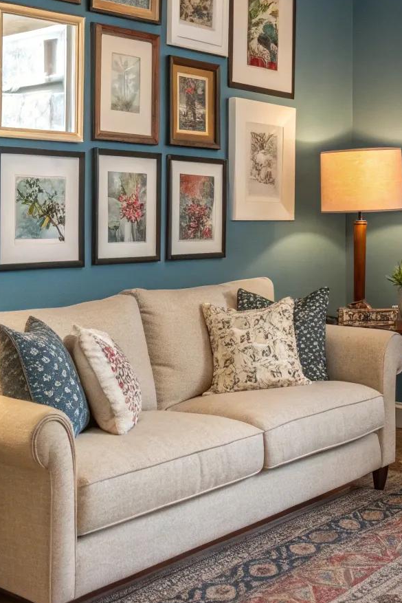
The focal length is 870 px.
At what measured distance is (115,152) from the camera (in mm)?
3809

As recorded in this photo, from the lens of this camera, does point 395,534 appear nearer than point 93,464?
No

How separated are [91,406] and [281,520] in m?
1.01

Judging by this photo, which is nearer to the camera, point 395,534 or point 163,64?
point 395,534

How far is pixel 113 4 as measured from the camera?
373 centimetres

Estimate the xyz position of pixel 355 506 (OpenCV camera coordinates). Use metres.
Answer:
(0.64, 0.84, 3.67)

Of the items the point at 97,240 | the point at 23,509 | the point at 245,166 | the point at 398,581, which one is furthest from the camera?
the point at 245,166

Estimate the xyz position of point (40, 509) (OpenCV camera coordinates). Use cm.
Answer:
(-43, 56, 243)

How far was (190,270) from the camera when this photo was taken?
14.0ft

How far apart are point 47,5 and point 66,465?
6.50 ft

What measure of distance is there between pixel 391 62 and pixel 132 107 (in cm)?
190

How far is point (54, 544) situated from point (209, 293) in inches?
64.6

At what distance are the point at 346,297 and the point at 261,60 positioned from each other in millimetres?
1580

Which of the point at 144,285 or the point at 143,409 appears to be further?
the point at 144,285

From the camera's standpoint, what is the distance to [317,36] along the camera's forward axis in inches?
194

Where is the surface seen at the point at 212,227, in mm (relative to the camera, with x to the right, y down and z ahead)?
(58, -370, 4336)

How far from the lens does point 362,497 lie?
149 inches

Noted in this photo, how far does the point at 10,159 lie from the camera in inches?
134

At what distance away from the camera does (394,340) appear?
3.80 metres

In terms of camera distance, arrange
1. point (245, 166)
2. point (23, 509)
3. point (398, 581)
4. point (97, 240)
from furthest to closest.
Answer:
point (245, 166)
point (97, 240)
point (398, 581)
point (23, 509)

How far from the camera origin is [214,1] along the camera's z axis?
13.8 feet

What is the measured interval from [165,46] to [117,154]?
61 centimetres

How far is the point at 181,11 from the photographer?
160 inches
